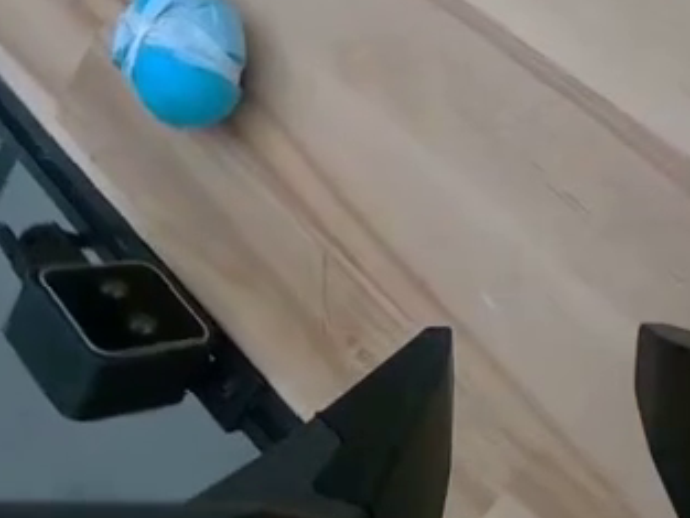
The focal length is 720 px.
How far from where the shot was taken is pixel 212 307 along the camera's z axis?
0.882 feet

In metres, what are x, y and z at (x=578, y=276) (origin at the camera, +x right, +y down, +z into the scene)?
(0.065, 0.005, 0.191)

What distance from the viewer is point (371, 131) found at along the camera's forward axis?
0.759 ft

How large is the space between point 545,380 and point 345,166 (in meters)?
0.10

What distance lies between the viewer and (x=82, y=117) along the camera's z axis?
31.4 centimetres

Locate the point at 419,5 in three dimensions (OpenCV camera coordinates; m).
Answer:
(0.024, -0.080, 0.222)

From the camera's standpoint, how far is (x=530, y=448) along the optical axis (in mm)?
198

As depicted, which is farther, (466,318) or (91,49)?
(91,49)

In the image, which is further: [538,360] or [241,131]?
[241,131]

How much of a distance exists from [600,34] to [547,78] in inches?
0.75

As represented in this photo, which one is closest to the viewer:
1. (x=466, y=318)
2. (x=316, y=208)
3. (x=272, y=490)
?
(x=272, y=490)

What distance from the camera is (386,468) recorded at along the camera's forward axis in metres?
0.07

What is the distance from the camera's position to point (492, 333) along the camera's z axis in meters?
0.21

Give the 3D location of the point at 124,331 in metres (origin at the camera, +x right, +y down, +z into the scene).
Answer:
(-0.066, 0.022, 0.236)

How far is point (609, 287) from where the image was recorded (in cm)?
18.6

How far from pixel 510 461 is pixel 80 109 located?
225mm

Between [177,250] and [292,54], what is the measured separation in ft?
0.28

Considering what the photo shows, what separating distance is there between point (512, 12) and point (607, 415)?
0.391 feet

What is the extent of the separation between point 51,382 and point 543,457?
144mm

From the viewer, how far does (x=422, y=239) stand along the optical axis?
0.721ft

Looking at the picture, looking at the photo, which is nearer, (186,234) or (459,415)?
(459,415)

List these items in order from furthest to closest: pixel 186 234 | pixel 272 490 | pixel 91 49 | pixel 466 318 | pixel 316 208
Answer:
pixel 91 49 > pixel 186 234 > pixel 316 208 > pixel 466 318 > pixel 272 490

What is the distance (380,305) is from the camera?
22.8 cm
